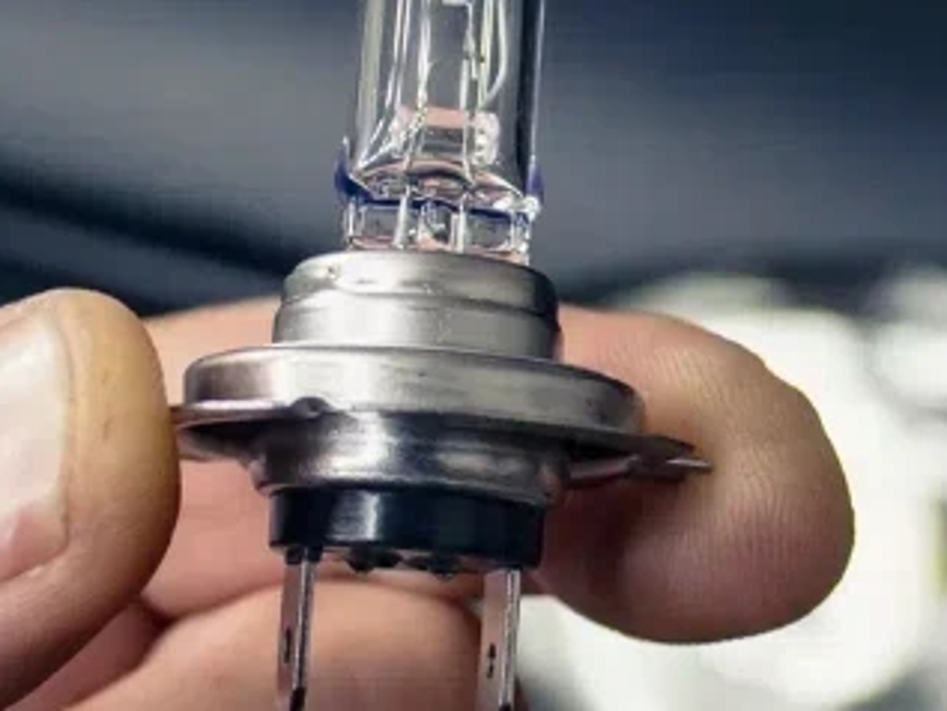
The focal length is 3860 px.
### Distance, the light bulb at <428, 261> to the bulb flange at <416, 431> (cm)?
1.2 centimeters

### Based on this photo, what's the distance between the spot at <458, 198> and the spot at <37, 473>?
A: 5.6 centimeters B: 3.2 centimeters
A

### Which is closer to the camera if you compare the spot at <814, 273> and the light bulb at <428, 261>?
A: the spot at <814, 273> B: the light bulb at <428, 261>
B

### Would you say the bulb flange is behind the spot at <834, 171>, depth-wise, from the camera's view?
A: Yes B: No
B

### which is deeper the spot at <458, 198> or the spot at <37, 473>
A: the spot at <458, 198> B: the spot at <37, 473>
A

